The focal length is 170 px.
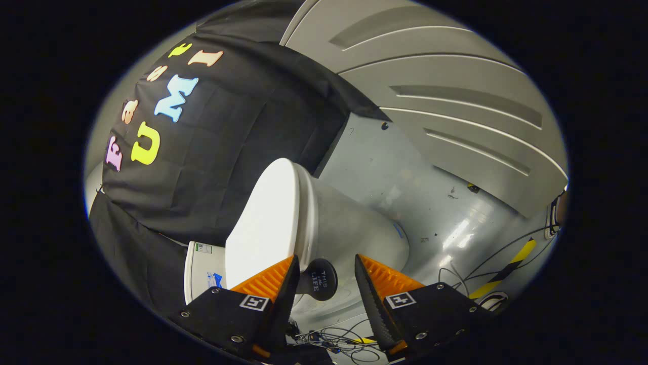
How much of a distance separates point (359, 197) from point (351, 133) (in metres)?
0.44

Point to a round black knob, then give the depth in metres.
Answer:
(319, 280), 0.120 metres

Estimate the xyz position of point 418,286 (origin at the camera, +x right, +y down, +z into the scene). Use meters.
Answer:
(0.058, 0.072, 0.077)

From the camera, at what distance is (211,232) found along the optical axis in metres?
0.92

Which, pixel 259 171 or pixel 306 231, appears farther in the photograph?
pixel 259 171

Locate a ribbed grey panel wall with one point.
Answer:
[455,101]

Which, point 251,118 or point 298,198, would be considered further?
point 251,118

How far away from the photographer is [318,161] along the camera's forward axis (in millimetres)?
1099

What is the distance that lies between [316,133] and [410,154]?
2.147 feet

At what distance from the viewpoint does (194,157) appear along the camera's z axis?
0.76m

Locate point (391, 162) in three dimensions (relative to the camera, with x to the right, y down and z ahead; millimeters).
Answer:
(249, -119, 618)

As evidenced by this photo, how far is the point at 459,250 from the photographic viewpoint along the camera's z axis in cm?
32.2

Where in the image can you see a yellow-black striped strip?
[506,268]

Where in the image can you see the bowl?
[354,233]

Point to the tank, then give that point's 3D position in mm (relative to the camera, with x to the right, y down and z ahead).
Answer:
(202, 268), at (-379, 274, 331)

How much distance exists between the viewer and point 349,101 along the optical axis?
0.85 metres

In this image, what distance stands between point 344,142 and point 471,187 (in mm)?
698

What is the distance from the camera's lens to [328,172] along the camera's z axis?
92.5 centimetres

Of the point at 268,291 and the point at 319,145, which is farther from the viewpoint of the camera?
the point at 319,145

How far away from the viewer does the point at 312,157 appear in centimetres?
107.0

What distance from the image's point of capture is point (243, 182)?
3.103 ft

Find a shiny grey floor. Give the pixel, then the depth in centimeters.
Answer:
[430,203], 45.2 centimeters

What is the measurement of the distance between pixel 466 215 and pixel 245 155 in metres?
1.09
